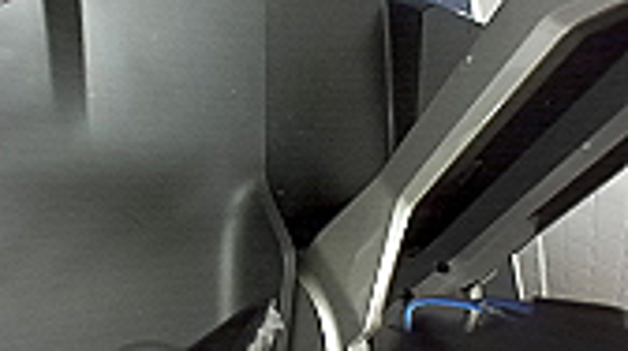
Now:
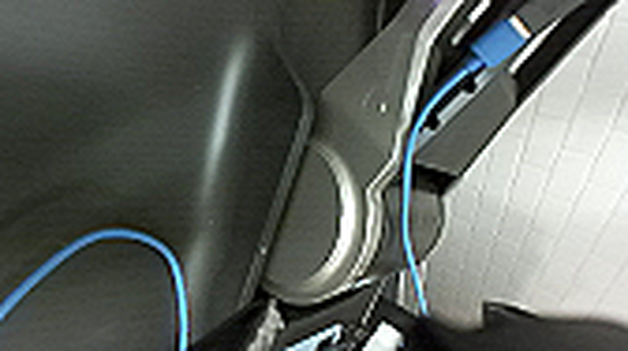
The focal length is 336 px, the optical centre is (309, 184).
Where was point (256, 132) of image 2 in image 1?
[257, 271]
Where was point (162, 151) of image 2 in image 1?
[188, 305]
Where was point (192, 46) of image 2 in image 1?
[193, 226]
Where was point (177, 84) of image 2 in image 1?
[188, 256]
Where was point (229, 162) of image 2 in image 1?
[243, 294]
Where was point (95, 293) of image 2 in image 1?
out of view
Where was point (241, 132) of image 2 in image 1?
[247, 271]
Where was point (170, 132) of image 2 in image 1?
[191, 290]
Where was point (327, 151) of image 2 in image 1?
[312, 284]
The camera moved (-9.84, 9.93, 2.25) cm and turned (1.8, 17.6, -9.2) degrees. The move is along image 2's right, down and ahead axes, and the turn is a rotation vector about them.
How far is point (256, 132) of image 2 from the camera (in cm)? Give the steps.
In image 1: (257, 271)
Lens distortion: small
Without the rotation = (257, 271) rotated by (-1.8, -17.6, 9.2) degrees = (125, 273)
Shift in y = 273 − 132 = 141 px
Pixels from centre = 273 − 184 = 89 px
Depth = (focal length × move down − pixels from centre × move ahead) ÷ shift = (336 × 9.93 − 89 × 2.25) ÷ 141 = (3336.48 − 200.25) ÷ 141 = 3136.23 ÷ 141 = 22.2 cm
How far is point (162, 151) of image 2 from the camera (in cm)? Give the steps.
In image 1: (188, 305)
Lens distortion: small
Without the rotation = (188, 305) rotated by (-1.8, -17.6, 9.2) degrees = (25, 307)
Shift in y = 307 − 151 = 156 px
Pixels from centre = 307 − 184 = 123 px
Depth = (focal length × move down − pixels from centre × move ahead) ÷ shift = (336 × 9.93 − 123 × 2.25) ÷ 156 = (3336.48 − 276.75) ÷ 156 = 3059.73 ÷ 156 = 19.6 cm
